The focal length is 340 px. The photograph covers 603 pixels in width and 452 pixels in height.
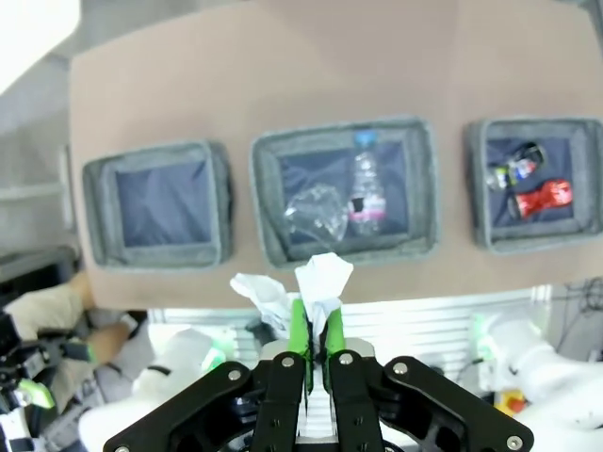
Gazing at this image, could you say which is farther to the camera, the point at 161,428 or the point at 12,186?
the point at 12,186

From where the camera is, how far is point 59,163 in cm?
165.7

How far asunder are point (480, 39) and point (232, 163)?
0.527m

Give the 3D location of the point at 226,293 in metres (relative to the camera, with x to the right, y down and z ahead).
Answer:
(-0.142, 0.114, 0.661)

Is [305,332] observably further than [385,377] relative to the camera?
Yes

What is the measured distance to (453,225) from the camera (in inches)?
22.83

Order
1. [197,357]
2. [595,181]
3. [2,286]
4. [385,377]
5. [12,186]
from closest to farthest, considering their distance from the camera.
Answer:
[385,377], [595,181], [197,357], [2,286], [12,186]

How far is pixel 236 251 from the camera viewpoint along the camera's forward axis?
0.642 m

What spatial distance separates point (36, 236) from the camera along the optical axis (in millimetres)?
1721

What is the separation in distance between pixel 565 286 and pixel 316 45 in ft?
5.413

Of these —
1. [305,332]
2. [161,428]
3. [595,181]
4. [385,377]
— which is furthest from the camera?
[595,181]

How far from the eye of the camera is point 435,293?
23.88 inches

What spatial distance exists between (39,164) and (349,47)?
204.9 centimetres

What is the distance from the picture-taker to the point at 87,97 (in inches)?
24.62

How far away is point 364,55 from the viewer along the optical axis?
0.546m

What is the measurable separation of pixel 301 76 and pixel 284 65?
0.130ft

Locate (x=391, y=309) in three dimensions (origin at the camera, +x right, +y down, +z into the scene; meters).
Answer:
(0.215, 0.173, 0.776)

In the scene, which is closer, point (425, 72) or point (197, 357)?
point (425, 72)

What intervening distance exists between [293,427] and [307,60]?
601 mm

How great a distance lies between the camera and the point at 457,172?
1.843 feet

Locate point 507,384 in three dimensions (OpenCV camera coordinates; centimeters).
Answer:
(48.9, 35.2, 65.5)

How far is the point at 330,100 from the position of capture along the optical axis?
0.569m

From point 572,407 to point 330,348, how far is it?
0.553 metres
